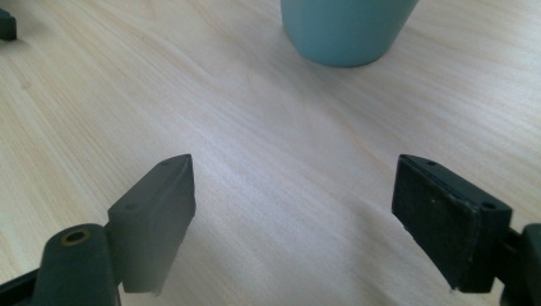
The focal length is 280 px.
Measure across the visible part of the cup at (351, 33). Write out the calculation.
Physical span ~ 6.2 cm
Edge pixels: (287, 33), (397, 33)
Span in pixels = 397 - 287 = 110 px
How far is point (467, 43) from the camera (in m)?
0.172
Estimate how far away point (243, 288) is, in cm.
10.7
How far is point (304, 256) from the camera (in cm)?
11.3
